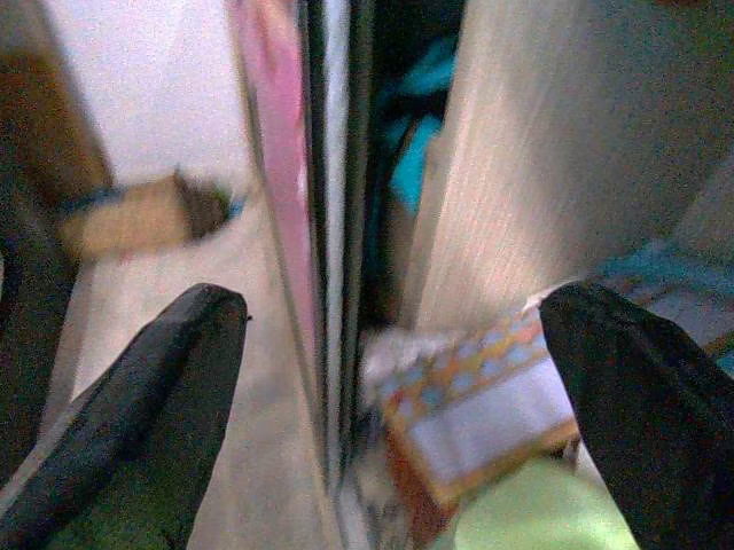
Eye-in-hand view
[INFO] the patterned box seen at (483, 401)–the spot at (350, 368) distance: 15 cm
